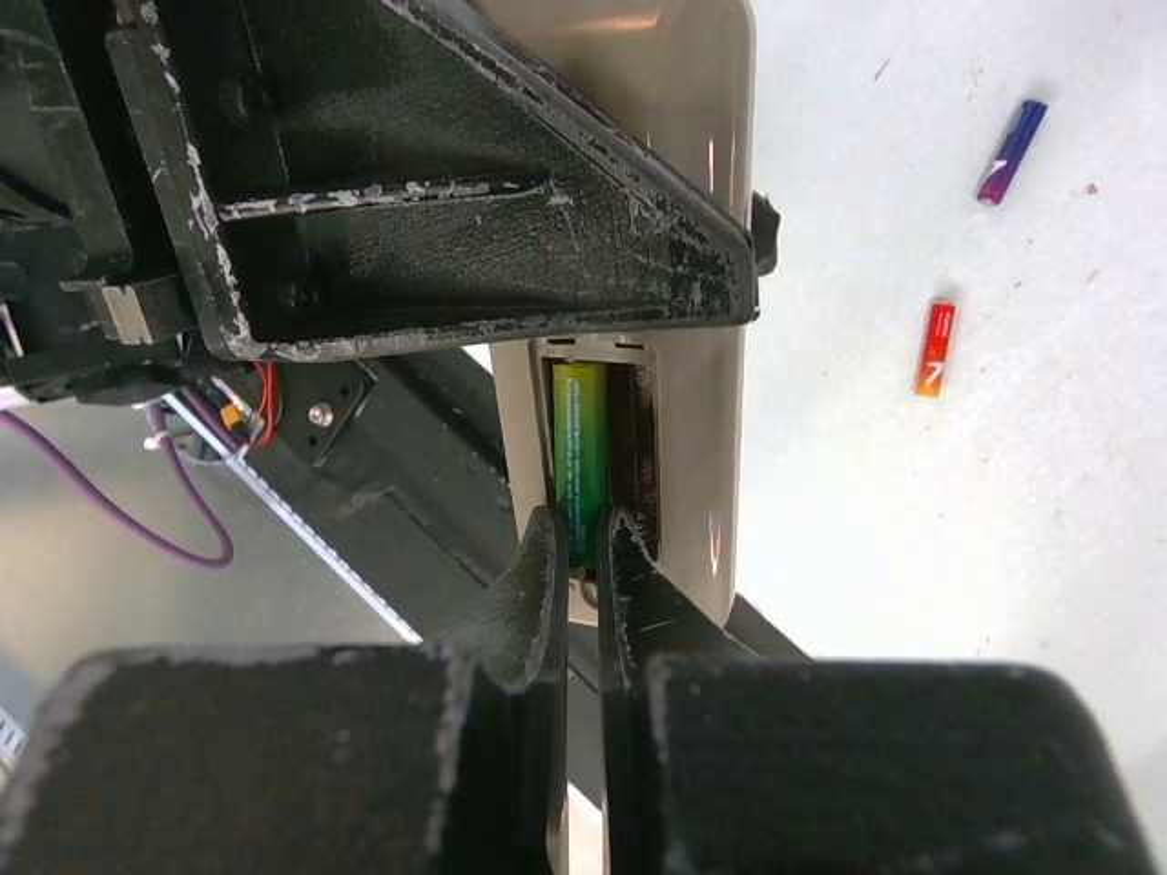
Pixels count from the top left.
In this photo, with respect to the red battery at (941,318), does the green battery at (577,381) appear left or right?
left
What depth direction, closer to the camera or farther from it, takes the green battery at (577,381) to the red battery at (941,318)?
farther
